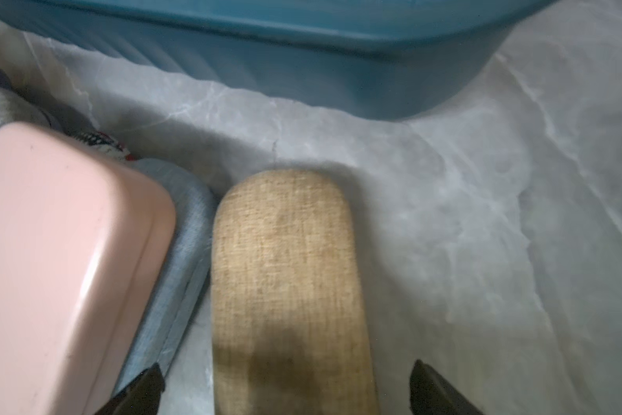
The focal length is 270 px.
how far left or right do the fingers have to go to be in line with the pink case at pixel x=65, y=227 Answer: 6.9 cm to the left.
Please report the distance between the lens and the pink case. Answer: About 8.4 cm.
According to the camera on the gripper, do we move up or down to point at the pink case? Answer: Up.
